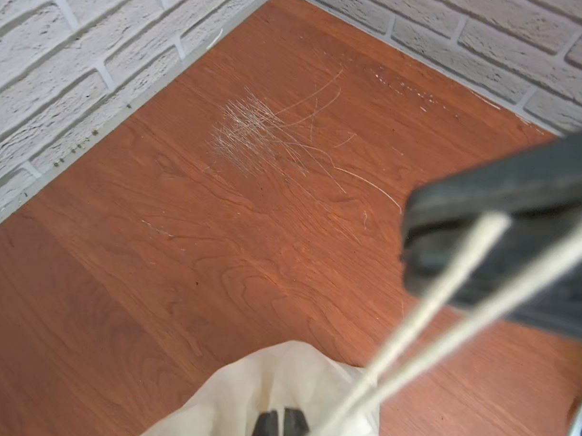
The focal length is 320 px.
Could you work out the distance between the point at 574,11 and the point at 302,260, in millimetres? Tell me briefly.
The Euclidean distance from the point at 574,11 to the point at 302,260 measures 475 millimetres.

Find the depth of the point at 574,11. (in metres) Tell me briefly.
The point at 574,11 is at a depth of 0.46 metres.

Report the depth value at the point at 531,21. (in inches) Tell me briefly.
The camera sees the point at 531,21 at a depth of 19 inches.

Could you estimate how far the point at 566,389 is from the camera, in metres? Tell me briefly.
Seen from the camera, the point at 566,389 lies at a depth of 0.36 metres.

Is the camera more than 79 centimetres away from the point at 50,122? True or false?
false

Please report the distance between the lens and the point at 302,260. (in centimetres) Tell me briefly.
Seen from the camera, the point at 302,260 lies at a depth of 43 centimetres.

